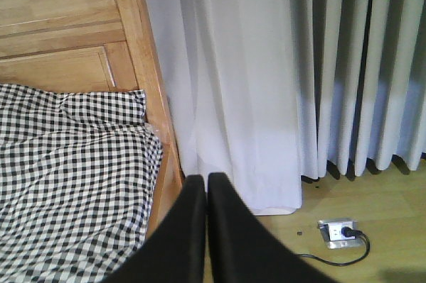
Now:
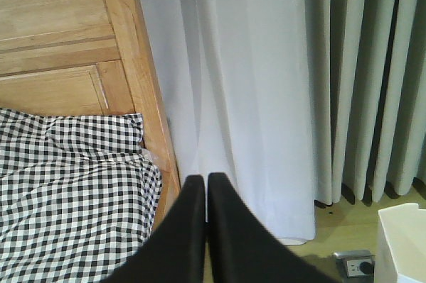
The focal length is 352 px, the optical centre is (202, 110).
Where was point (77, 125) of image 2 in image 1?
[87, 100]
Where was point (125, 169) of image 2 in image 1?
[131, 135]
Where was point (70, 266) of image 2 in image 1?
[86, 210]
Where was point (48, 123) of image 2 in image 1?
[61, 99]
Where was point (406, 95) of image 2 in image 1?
[383, 77]
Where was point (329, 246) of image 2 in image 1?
[315, 215]
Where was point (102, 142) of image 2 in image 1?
[110, 115]
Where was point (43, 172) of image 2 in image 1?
[58, 138]
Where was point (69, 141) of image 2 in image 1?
[80, 114]
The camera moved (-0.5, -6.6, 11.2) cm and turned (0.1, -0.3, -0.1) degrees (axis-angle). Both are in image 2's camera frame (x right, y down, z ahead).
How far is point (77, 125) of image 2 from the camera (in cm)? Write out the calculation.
In image 1: (87, 100)
Lens distortion: small
Corrected for the turn = (87, 100) rotated by (-0.1, 0.3, 0.1) degrees = (89, 100)
Disparity in y = 100 − 125 = -25 px
Pixels from centre = 100 − 110 = -10 px
Depth = (focal length × move down − pixels from centre × move ahead) / disparity = (352 × (-6.6) − (-10) × 11.2) / (-25) = (-2323.2 − (-112)) / (-25) = -2211.2 / (-25) = 88.4 cm
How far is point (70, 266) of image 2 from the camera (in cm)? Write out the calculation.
In image 1: (86, 210)
Lens distortion: small
Corrected for the turn = (86, 210) rotated by (-0.1, 0.3, 0.1) degrees = (88, 210)
Disparity in y = 210 − 266 = -56 px
Pixels from centre = 210 − 110 = 100 px
Depth = (focal length × move down − pixels from centre × move ahead) / disparity = (352 × (-6.6) − 100 × 11.2) / (-56) = (-2323.2 − 1120) / (-56) = -3443.2 / (-56) = 61.5 cm
